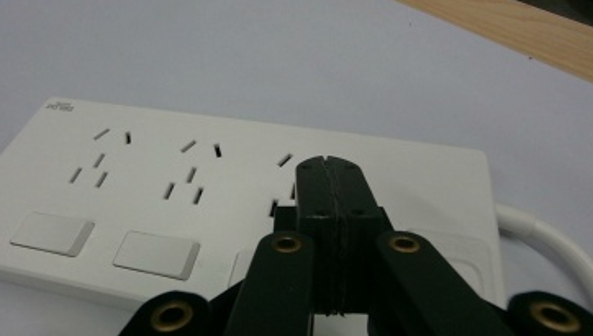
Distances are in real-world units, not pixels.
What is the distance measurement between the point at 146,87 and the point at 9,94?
0.291 feet

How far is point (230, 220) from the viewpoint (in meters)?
0.135

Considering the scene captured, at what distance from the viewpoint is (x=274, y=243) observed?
7.2 cm

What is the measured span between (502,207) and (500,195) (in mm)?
18

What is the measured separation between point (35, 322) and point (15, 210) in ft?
0.148

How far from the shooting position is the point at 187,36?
0.808 ft

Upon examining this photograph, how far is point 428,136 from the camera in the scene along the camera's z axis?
0.608 ft

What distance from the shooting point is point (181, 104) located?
0.208 m

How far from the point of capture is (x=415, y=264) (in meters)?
0.064

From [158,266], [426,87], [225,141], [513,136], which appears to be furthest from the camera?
[426,87]

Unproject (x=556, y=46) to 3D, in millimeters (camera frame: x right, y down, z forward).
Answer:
(187, -87, 255)

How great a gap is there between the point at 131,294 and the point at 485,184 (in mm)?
137

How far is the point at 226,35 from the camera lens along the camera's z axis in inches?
9.68

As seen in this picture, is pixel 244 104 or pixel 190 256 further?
pixel 244 104

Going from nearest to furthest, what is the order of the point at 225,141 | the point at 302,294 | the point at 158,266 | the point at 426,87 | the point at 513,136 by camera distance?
the point at 302,294
the point at 158,266
the point at 225,141
the point at 513,136
the point at 426,87

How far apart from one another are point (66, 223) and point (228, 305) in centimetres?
10.7

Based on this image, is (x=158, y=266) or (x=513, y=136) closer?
(x=158, y=266)

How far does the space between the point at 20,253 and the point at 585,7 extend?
1.704 meters

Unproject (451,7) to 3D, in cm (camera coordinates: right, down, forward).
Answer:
(12.7, -13.2, 28.9)

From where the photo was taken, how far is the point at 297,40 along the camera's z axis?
0.783ft

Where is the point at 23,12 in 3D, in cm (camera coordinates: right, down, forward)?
(-21.6, -12.3, 27.7)

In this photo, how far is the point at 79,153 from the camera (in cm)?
15.8
